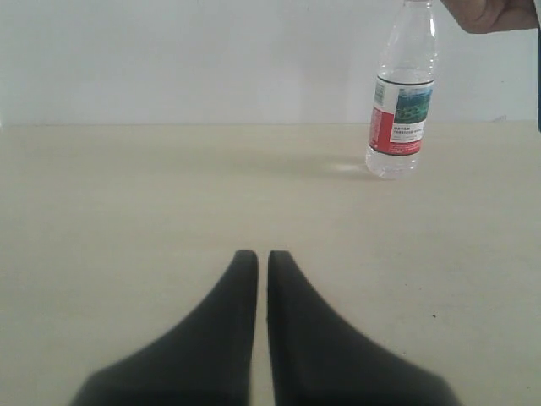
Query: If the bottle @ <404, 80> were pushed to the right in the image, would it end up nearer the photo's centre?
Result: No
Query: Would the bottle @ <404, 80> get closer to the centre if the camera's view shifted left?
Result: No
